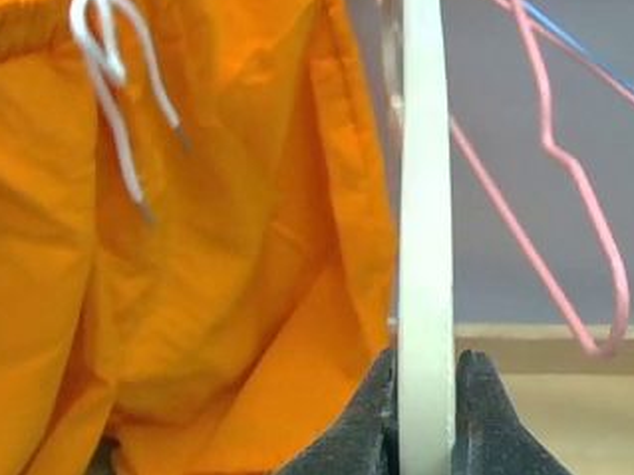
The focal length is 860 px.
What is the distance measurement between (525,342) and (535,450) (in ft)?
2.091

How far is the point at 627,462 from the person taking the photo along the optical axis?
2.125 feet

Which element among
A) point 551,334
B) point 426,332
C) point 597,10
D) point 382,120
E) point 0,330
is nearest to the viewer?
point 426,332

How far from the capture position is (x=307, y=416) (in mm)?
654

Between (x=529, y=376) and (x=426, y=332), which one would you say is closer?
(x=426, y=332)

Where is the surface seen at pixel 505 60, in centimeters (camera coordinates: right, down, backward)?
(13.1, -12.3, -58.8)

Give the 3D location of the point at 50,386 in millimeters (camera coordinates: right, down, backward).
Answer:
(-139, 80, -491)

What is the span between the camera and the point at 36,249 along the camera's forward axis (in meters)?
0.449

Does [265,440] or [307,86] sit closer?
[307,86]

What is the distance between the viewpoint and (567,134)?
24.41 inches

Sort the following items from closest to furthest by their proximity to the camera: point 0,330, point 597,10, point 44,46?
point 44,46 < point 0,330 < point 597,10

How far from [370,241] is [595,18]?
214mm

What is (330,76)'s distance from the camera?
1.889 feet

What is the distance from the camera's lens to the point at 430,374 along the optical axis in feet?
0.349

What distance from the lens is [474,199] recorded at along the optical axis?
2.238 feet

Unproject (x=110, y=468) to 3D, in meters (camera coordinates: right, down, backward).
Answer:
(-0.147, 0.168, -0.659)

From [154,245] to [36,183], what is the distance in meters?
0.115

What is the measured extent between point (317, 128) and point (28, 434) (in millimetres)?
259

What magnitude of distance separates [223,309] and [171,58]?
0.589ft

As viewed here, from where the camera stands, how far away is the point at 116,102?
452 mm

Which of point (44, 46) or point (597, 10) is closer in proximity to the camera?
point (44, 46)

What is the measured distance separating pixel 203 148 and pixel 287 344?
20.4cm

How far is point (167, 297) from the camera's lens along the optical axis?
55.8cm
